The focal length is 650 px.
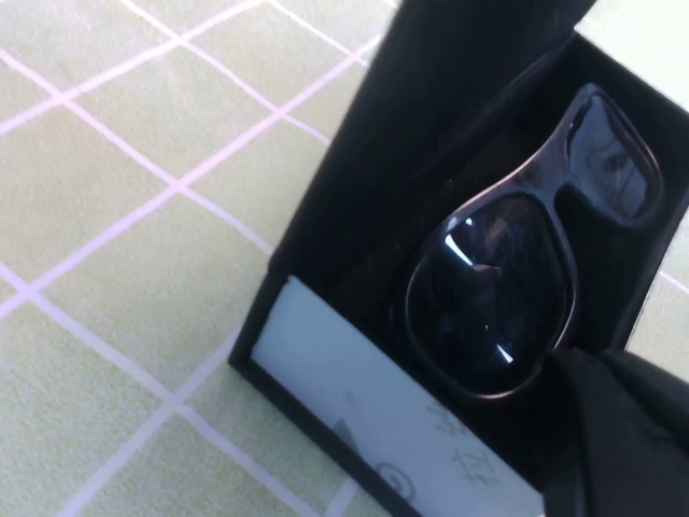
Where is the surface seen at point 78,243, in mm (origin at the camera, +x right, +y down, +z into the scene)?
(-63, -6, 158)

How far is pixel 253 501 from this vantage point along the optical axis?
0.443 feet

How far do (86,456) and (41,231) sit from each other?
0.058 metres

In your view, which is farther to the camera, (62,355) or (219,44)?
(219,44)

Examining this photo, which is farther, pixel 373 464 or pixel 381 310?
pixel 381 310

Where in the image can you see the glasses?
(517, 280)

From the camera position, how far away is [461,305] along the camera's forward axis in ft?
0.497

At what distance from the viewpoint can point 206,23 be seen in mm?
226

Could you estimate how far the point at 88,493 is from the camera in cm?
12.6

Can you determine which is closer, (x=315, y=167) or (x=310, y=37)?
(x=315, y=167)

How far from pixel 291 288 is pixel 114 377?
0.152ft

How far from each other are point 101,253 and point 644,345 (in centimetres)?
16.3

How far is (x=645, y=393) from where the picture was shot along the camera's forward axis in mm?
85

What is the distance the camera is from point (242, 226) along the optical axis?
0.586ft

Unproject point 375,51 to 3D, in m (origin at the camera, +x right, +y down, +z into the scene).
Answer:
(0.013, -0.084, 0.253)

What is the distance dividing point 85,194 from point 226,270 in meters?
0.041

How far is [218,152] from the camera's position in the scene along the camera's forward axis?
0.192m

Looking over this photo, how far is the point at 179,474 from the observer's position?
0.133 meters
